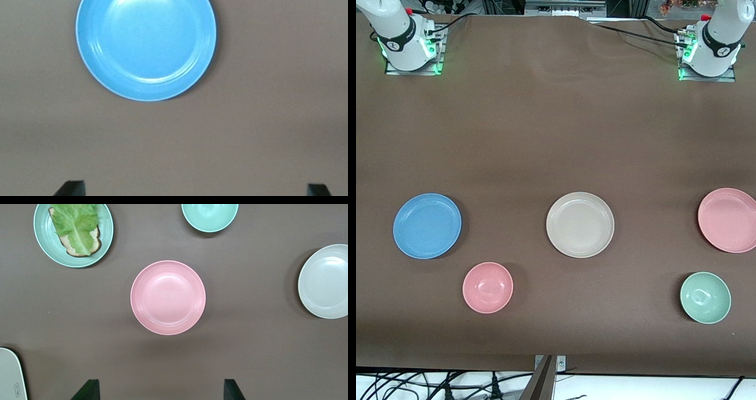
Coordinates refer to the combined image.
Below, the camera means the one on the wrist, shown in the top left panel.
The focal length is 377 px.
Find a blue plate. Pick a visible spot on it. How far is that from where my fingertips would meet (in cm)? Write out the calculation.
Where the fingertips would meet: pixel (199, 192), depth ≈ 16.4 cm
Blue plate: pixel (147, 29), depth ≈ 53.8 cm
Ahead = object depth - fingertip depth = 53.8 - 16.4 = 37.4 cm
Right of the fingertips ≈ -10.0 cm
Down from the fingertips ≈ -9.7 cm
Distance = √(ahead² + right² + down²) = √(37.4² + (-10.0)² + (-9.7)²) = 39.9 cm
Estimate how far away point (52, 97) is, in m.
0.565
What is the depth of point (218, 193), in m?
0.577
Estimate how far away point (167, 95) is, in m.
0.537
